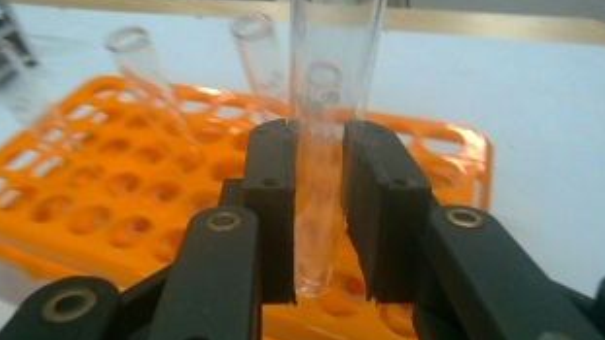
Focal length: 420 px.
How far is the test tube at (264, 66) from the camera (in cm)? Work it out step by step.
Actual span ≈ 1.4 cm
Edge pixels: (246, 72), (281, 61)
Span in the image = sqrt((281 - 246)^2 + (72 - 61)^2) = 37 px
Distance = focal length * actual span / span in the image = 420 * 1.4 / 37 = 15.9 cm
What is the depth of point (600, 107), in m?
0.28
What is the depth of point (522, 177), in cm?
24.1
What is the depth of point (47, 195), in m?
0.19
